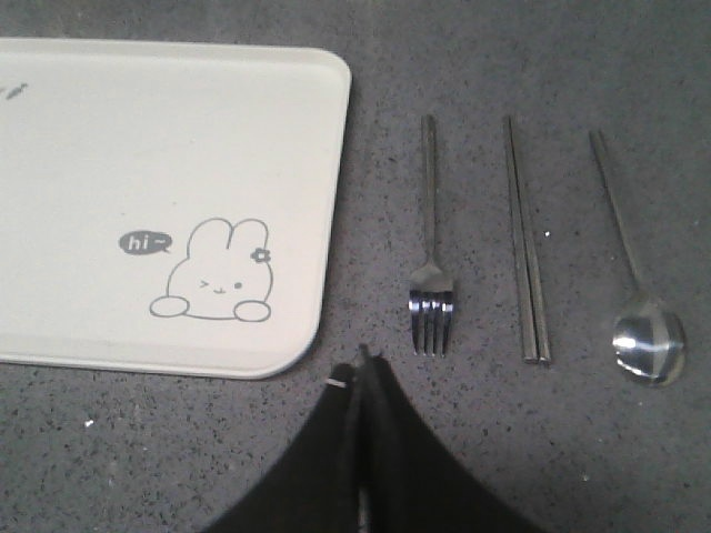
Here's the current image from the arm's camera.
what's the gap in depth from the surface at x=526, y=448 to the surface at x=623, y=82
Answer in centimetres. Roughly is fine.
15
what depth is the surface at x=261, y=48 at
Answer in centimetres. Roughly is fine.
42
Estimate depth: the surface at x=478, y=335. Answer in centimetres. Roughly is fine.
30
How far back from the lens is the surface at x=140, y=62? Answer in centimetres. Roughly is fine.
43
